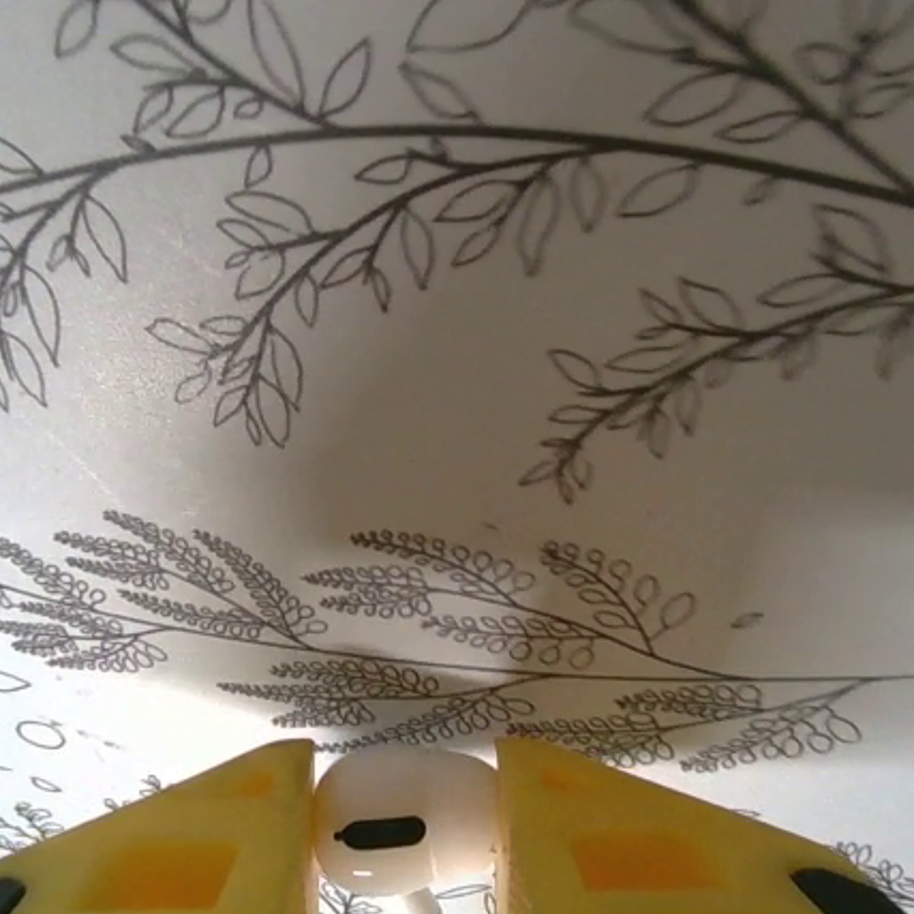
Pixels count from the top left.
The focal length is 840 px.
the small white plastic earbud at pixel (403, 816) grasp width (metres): 0.020
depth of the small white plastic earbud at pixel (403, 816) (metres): 0.084
